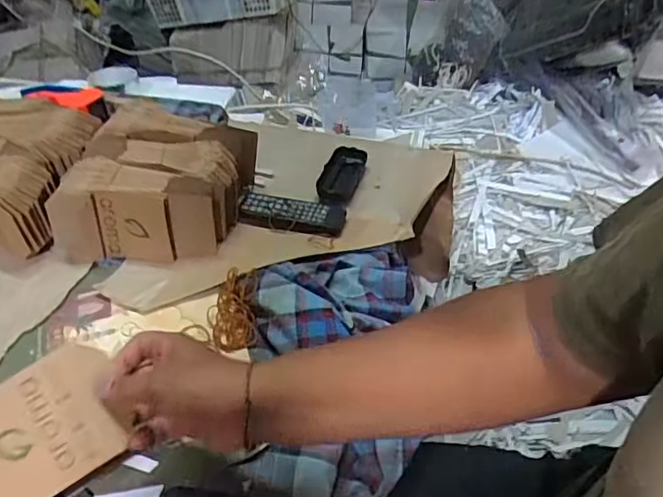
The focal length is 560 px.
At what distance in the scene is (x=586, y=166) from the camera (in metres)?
1.93

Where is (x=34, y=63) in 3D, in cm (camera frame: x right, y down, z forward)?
(-111.0, -69.2, 209.4)

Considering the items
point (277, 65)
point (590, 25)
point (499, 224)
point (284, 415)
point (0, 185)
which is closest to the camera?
point (284, 415)

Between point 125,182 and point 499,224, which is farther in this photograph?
point 499,224

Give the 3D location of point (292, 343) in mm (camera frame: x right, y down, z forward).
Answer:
(-41, 99, 583)

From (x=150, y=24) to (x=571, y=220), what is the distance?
1.56 meters

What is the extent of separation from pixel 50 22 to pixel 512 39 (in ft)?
5.68

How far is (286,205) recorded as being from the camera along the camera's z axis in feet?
2.53

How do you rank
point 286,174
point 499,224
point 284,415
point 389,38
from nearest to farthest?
1. point 284,415
2. point 286,174
3. point 499,224
4. point 389,38

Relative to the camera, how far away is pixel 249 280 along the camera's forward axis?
2.127 ft

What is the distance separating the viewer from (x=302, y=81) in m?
2.18

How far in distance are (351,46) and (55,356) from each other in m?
2.16

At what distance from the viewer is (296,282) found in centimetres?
63.3

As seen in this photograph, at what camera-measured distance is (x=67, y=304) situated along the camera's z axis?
66.6 centimetres

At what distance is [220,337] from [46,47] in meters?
1.93

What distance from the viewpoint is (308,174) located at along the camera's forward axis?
0.89 metres

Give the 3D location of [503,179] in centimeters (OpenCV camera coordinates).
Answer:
(54.5, -21.8, 177.3)

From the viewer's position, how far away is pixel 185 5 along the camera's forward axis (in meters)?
1.89

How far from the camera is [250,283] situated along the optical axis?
0.65 m

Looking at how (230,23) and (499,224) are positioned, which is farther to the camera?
(230,23)

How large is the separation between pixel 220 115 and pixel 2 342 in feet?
1.63

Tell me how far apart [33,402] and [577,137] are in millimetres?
2044

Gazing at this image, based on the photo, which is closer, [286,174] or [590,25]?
[286,174]
